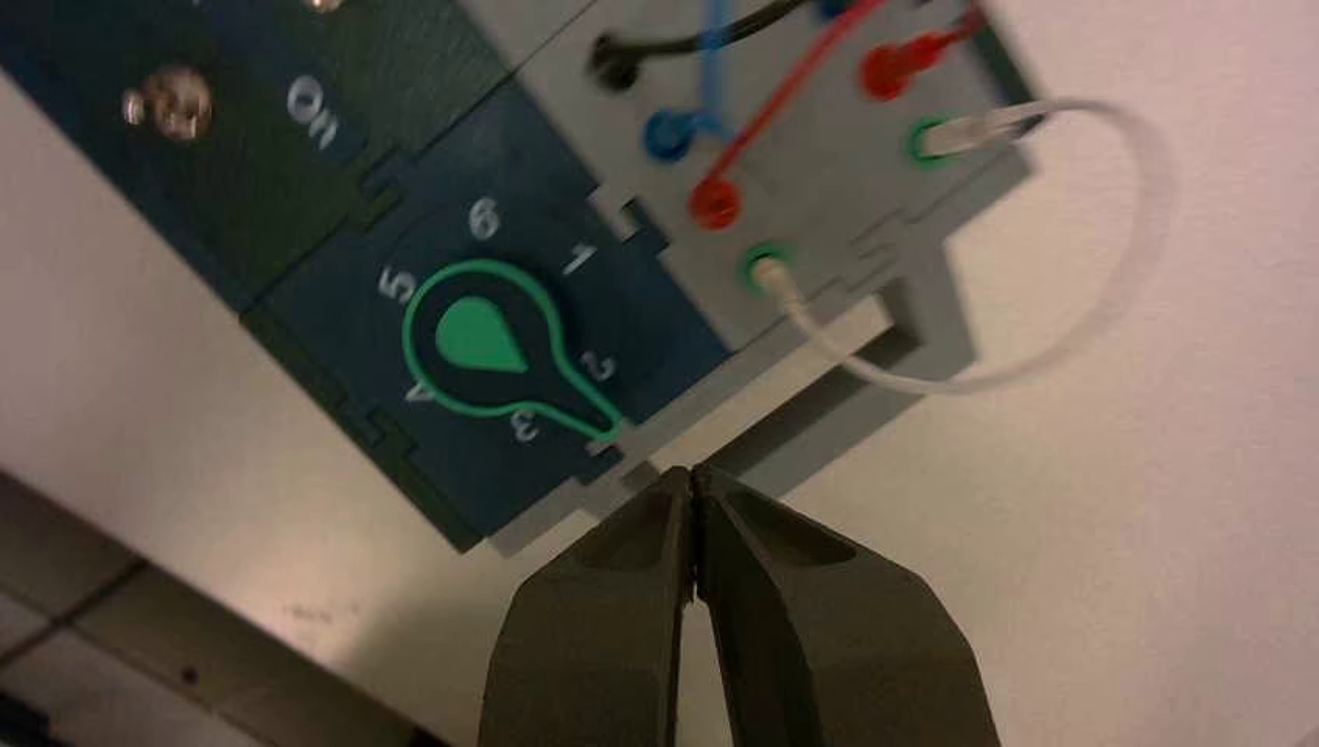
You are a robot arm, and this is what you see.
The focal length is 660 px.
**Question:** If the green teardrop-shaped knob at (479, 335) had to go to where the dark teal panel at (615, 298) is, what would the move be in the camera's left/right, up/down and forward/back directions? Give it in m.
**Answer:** right 0.034 metres / up 0.012 metres / forward 0.019 metres

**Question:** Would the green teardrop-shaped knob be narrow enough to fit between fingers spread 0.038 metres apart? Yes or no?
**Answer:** yes

